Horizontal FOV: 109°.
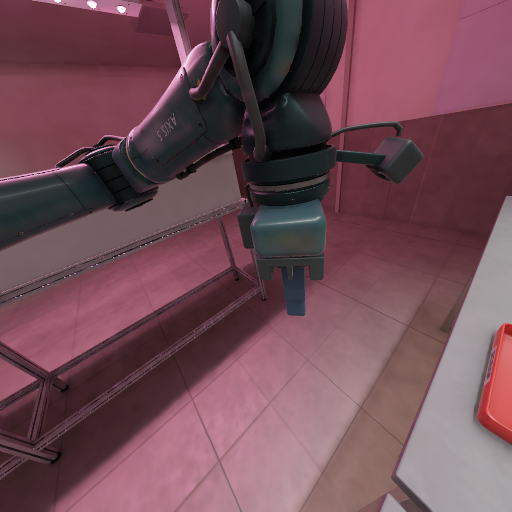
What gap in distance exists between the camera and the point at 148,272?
2.41 metres

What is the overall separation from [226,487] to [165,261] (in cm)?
232.7

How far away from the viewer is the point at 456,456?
0.23 meters

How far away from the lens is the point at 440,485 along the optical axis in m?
0.22

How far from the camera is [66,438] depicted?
1035 mm

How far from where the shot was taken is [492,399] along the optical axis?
0.27m

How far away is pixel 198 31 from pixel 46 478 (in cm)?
468.7

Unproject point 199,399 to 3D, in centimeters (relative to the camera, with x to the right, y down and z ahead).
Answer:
(-33.7, 85.5, 108.6)

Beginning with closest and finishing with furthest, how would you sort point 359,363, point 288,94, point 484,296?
point 288,94 < point 484,296 < point 359,363

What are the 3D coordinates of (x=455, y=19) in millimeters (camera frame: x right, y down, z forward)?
(1611, -1910, 1471)

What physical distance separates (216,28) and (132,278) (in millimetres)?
2792

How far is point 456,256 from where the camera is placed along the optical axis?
1709mm

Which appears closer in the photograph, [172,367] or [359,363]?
[359,363]

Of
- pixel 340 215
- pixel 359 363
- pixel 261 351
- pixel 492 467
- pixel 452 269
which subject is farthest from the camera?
pixel 340 215

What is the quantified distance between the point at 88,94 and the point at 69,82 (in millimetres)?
225

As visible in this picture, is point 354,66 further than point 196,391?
Yes

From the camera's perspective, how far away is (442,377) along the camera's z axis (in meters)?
0.30

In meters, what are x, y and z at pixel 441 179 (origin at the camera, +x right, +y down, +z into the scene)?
(1.971, -0.813, 1.936)

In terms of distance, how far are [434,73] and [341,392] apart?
2767 mm

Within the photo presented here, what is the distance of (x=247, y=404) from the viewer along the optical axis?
3.364ft

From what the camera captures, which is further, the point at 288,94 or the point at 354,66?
the point at 354,66

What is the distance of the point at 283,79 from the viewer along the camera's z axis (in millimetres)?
92

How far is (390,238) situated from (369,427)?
1923 mm
